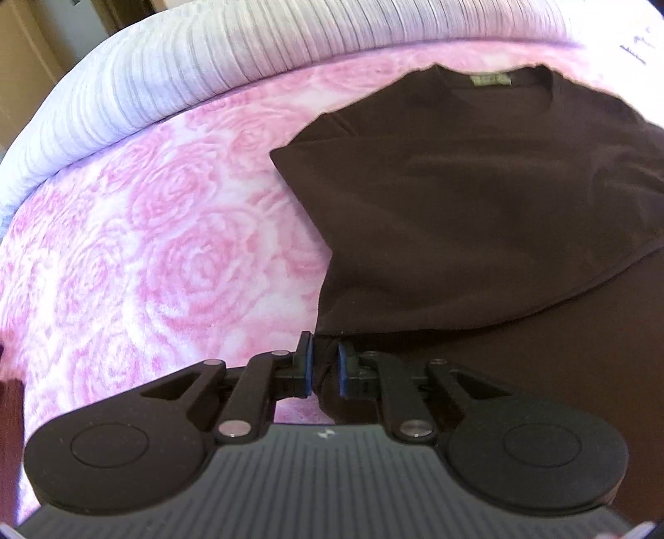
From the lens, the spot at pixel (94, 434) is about 4.8 cm away.
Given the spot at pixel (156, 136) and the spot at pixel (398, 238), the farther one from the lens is the spot at pixel (156, 136).
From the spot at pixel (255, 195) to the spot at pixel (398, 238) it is 12.5 cm.
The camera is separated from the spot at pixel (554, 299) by 14.4 cm.
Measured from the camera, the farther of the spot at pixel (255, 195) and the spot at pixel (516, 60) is the spot at pixel (516, 60).
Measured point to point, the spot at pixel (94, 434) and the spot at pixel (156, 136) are 40.3 cm apart.
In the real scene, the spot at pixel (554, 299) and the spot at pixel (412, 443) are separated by 14.4 cm, point to point.
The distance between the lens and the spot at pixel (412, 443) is 5.8 cm.
